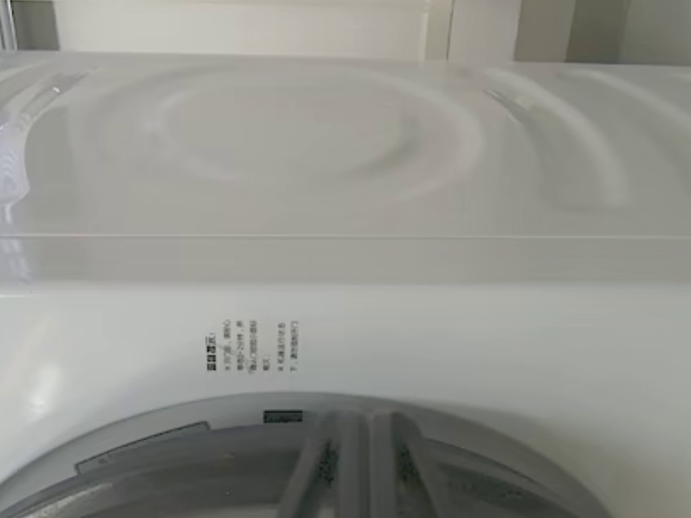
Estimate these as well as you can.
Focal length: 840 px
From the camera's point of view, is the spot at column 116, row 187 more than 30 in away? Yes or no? no
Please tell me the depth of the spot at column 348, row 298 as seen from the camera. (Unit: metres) 0.378 m
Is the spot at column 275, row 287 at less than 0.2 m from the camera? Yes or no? no
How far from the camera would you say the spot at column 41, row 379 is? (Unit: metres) 0.385 m
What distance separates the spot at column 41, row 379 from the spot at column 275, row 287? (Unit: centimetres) 12.0 cm
